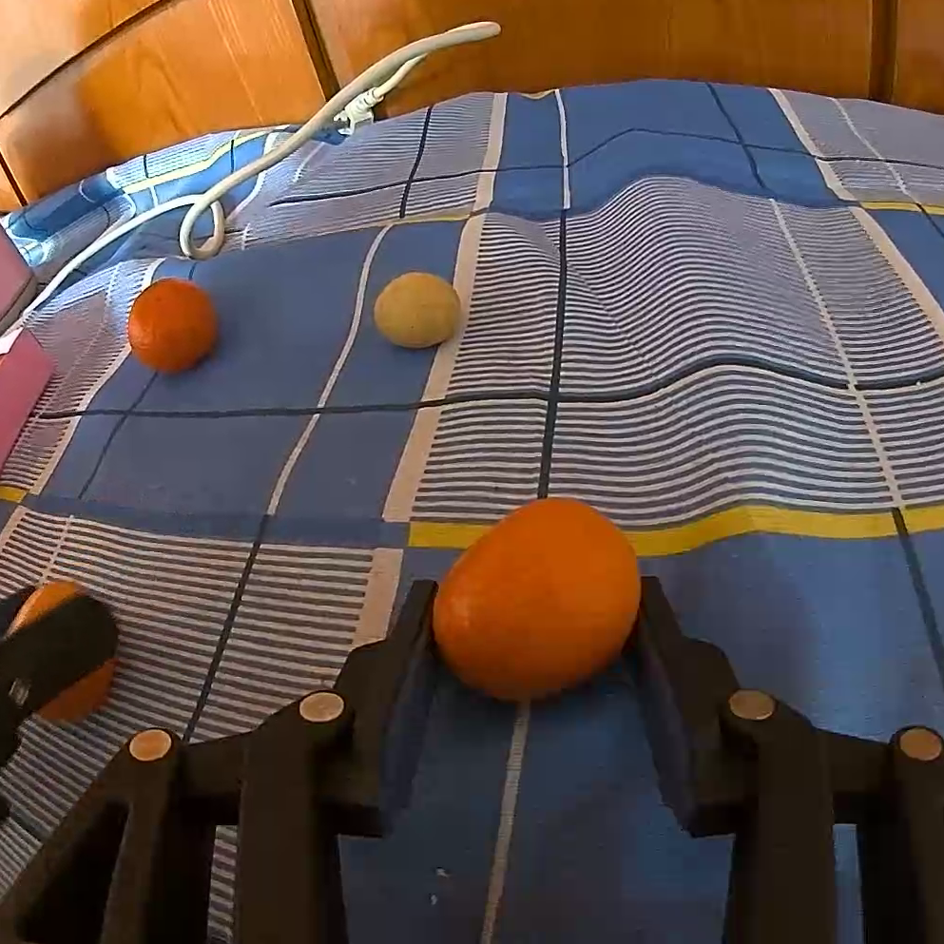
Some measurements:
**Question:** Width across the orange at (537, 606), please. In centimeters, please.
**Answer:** The orange at (537, 606) is roughly 3.9 centimeters across.

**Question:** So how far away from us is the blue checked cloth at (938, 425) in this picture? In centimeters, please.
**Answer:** From where the picture was taken, the blue checked cloth at (938, 425) is about 13.8 centimeters away.

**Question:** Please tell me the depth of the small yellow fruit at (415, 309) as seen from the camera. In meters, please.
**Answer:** The estimated depth of the small yellow fruit at (415, 309) from the camera is 0.185 meters.

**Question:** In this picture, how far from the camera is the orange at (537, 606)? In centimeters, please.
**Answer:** In this image, the depth of the orange at (537, 606) is roughly 9.4 centimeters.

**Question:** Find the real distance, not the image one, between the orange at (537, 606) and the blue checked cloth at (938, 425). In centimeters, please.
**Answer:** The segment joining the orange at (537, 606) and the blue checked cloth at (938, 425) has a length of 12.7 centimeters.

